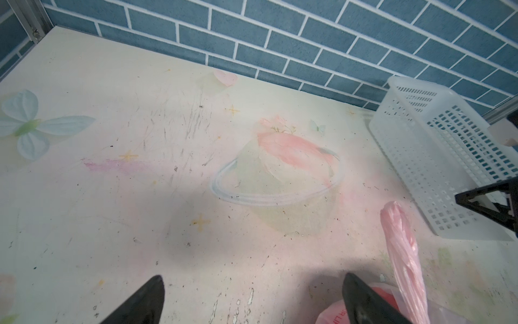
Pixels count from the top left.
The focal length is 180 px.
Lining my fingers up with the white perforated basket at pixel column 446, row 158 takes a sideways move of 34.1 cm to the right.
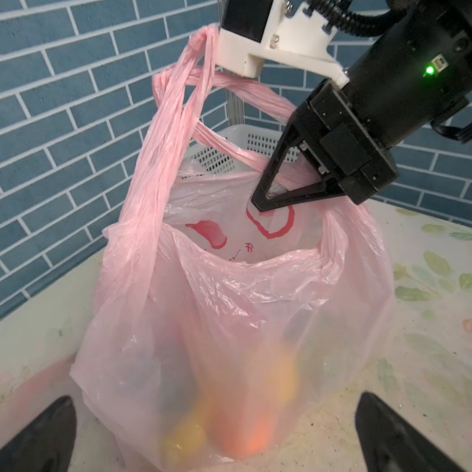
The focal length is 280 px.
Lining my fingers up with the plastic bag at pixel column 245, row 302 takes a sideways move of 2.0 cm to the right.
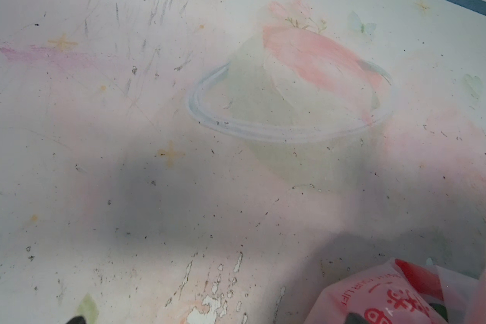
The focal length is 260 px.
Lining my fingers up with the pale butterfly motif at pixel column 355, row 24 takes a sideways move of 19.5 cm to the right.
